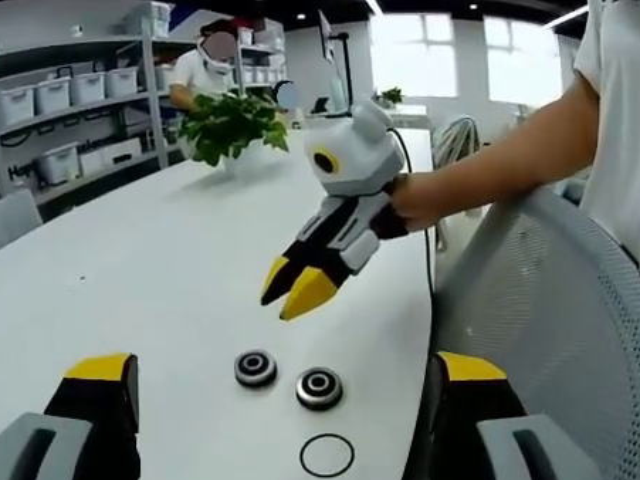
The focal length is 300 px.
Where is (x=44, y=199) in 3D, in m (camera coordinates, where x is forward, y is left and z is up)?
(1.397, 1.873, 0.244)

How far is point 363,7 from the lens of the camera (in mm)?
4474

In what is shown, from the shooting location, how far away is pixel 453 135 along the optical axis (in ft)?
3.585

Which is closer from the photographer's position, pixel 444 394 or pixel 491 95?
pixel 444 394

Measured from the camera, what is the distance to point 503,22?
3781 millimetres

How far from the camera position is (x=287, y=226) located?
60.8cm

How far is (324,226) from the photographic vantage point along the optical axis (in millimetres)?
290

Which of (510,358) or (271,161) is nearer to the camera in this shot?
(510,358)

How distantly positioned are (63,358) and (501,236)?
574 millimetres

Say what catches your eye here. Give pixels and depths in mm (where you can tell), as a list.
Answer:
- potted plant [226, 129]: 855 mm
- ring [327, 455]
- mesh chair [559, 301]

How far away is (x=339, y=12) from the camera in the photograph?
462.2cm

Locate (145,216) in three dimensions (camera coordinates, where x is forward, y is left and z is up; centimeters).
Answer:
(71.8, 47.3, 5.9)

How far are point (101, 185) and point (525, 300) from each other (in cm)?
297.5

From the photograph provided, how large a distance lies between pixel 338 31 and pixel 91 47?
4837 mm

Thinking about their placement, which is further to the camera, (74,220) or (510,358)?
(74,220)

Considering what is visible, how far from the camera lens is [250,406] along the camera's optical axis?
25.0 cm

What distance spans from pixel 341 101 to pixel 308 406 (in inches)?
89.50

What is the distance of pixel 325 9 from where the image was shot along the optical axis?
4514 millimetres
